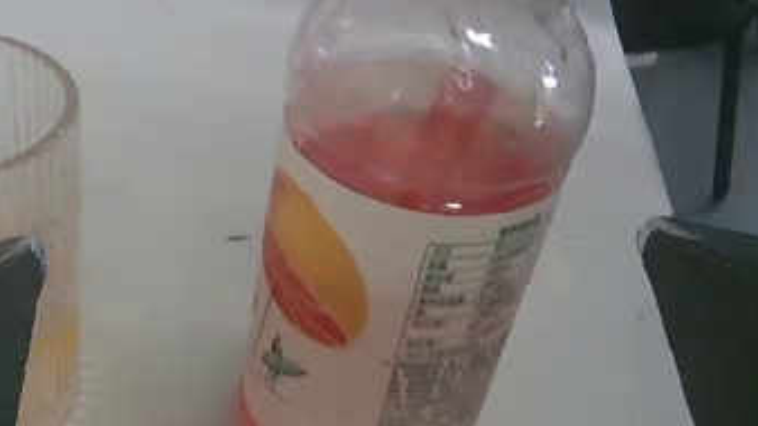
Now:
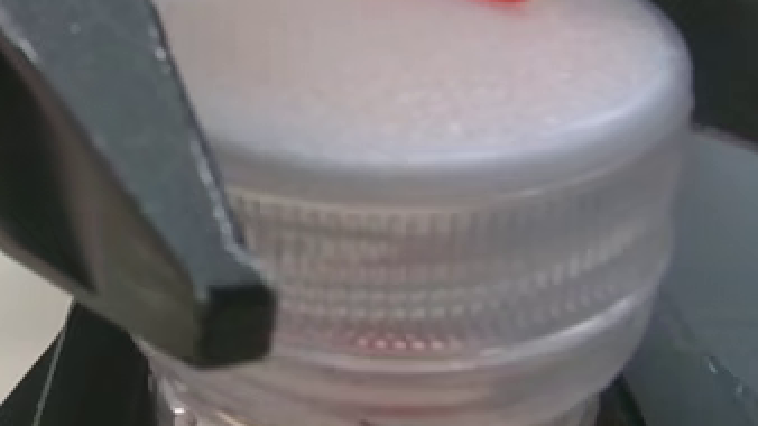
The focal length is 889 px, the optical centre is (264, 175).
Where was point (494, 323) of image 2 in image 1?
out of view
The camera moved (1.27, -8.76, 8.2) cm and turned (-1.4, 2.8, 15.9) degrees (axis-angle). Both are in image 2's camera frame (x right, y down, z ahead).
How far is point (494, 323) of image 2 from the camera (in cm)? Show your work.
Same point in image 1: out of view, so can't triangulate
Depth by eye ~ 5.0 cm
